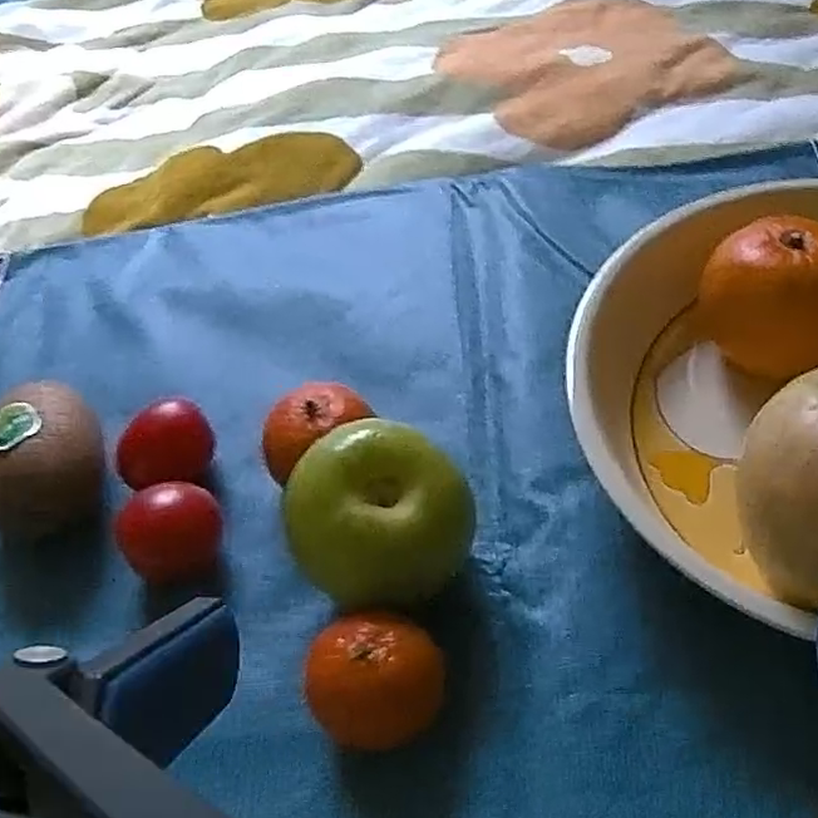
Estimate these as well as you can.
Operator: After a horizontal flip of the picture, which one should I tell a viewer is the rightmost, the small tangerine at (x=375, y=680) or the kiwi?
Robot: The kiwi.
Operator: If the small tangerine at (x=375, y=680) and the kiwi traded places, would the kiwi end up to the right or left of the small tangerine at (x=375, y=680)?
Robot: Right.
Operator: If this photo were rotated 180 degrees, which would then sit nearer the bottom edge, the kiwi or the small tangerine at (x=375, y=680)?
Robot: The kiwi.
